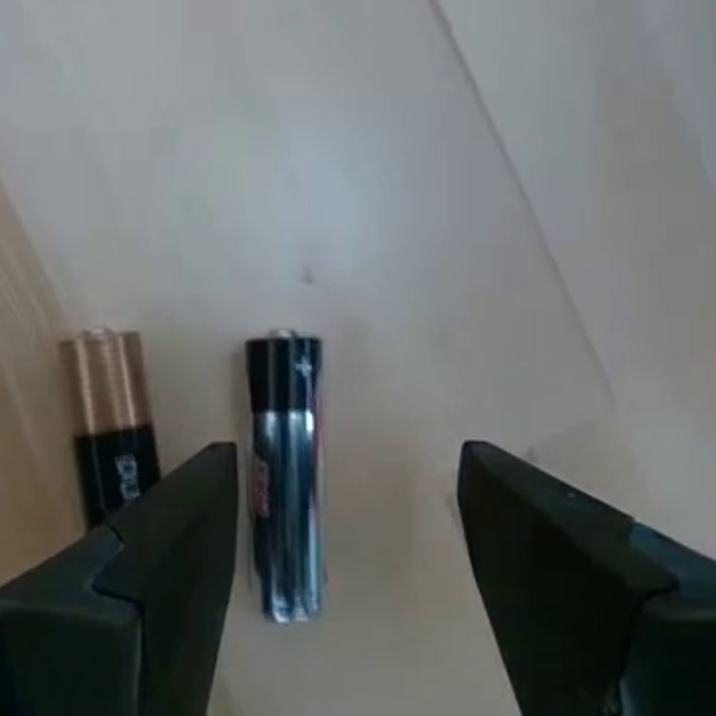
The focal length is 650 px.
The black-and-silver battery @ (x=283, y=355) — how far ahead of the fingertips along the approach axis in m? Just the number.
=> 0.010
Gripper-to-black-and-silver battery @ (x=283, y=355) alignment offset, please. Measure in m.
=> left by 0.011; up by 0.017
